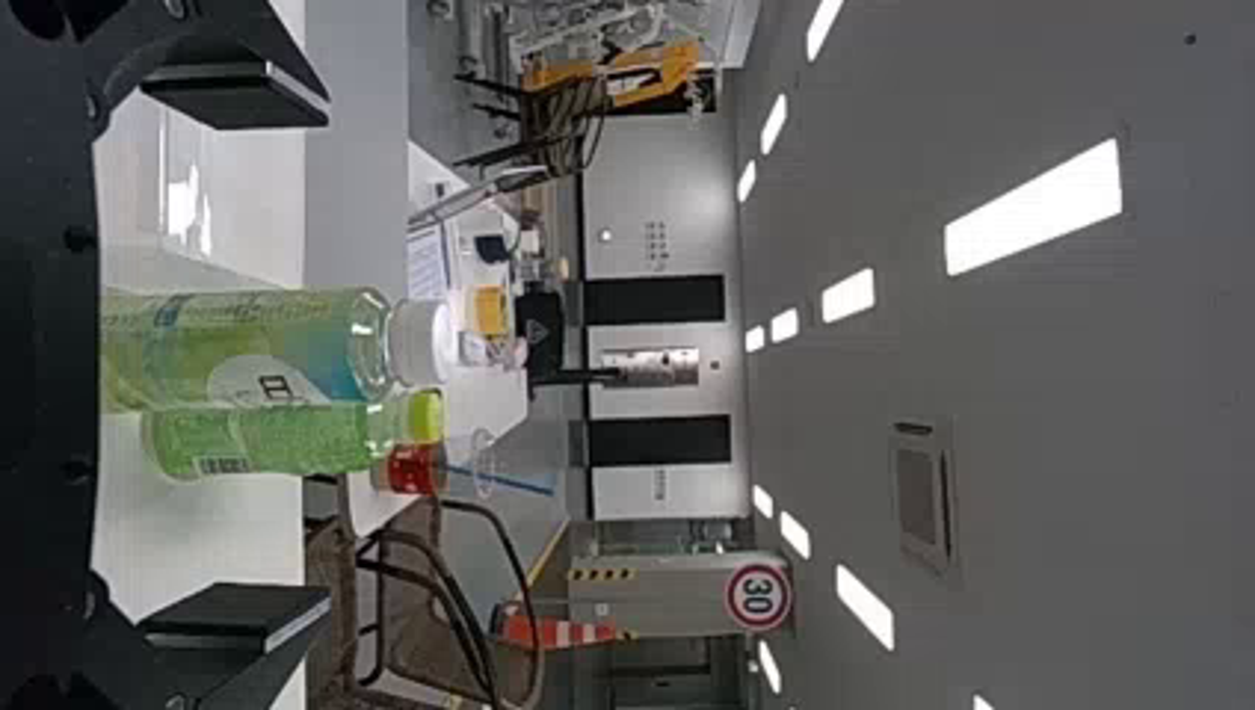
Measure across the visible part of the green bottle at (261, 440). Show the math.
True size: about 15.6 cm
Opposite edges: (147, 448), (442, 428)
Apparent size = sqrt((442 - 147)^2 + (448 - 428)^2) = 296 px
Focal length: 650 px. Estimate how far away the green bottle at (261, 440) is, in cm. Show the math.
Distance = focal length * true size / apparent size = 650 * 15.6 / 296 = 34.3 cm
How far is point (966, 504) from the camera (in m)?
3.345
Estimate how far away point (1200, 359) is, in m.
1.936
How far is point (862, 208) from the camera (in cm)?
471.0
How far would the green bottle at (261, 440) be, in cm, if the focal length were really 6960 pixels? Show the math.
Distance = focal length * true size / apparent size = 6960 * 15.6 / 296 = 366.8 cm
